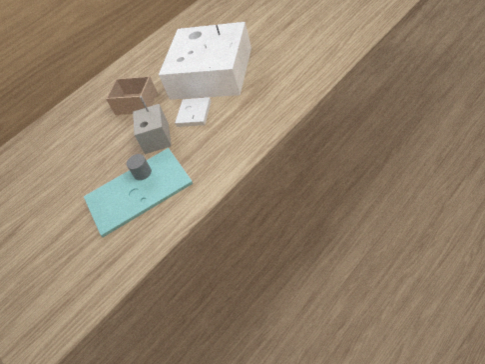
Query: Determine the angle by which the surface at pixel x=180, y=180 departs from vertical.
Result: 89 degrees
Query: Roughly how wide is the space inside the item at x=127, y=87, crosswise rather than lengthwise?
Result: 0.067 m
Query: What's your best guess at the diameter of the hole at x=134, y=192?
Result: 0.023 m
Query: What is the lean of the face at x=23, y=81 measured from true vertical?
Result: 0 degrees
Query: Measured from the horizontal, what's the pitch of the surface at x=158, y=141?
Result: 90 degrees
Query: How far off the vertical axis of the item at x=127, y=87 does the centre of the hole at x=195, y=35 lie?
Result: 0.208 m
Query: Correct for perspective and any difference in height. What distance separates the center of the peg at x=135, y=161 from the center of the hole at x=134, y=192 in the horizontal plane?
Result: 0.051 m
